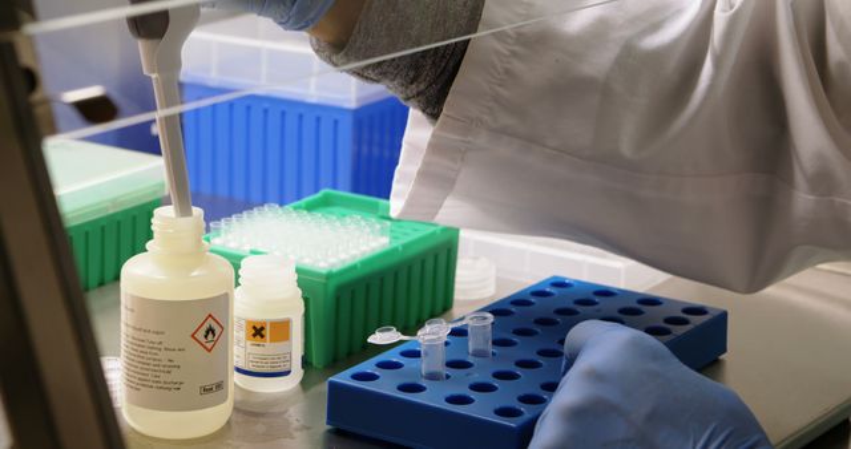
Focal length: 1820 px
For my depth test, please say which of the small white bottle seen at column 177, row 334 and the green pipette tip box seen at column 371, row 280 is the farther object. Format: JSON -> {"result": "green pipette tip box"}
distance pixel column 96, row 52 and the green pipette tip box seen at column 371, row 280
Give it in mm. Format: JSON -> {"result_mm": 446}
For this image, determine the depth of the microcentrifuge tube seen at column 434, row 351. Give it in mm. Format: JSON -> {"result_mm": 997}
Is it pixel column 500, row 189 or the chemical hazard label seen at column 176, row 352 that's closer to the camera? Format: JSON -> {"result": "chemical hazard label seen at column 176, row 352"}
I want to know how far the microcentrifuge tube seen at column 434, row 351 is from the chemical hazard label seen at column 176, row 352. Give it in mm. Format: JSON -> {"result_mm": 144}
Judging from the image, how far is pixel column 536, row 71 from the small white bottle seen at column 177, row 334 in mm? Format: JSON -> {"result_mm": 266}
